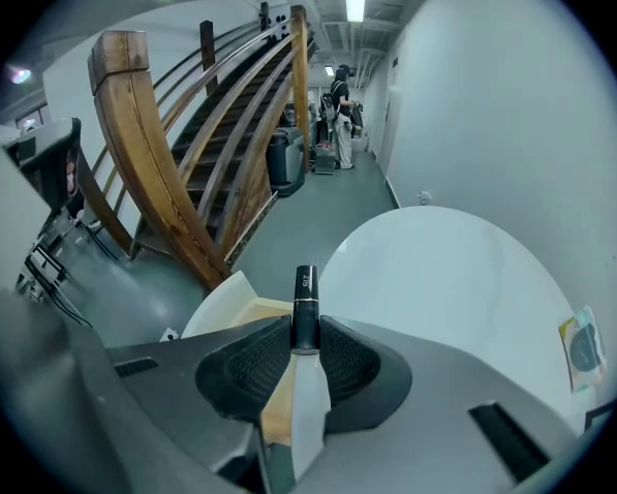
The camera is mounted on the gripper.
Behind the spot at (426, 253), at a greater camera distance, sits the spot at (325, 245), by 1.052 m.
Behind the makeup tube at (305, 290), at a greater camera distance, sits the spot at (415, 187), by 0.973 m.
Behind the spot at (302, 310), at a greater camera distance, sits the spot at (374, 225), by 0.108 m.
Behind the spot at (430, 161), at a greater camera distance, sits the spot at (261, 126), by 0.222 m.
The spot at (302, 310) and the spot at (325, 245) sit about 1.135 m from each other.
Taking depth into account, the makeup tube at (305, 290) and the spot at (415, 187) are 1.416 m apart.
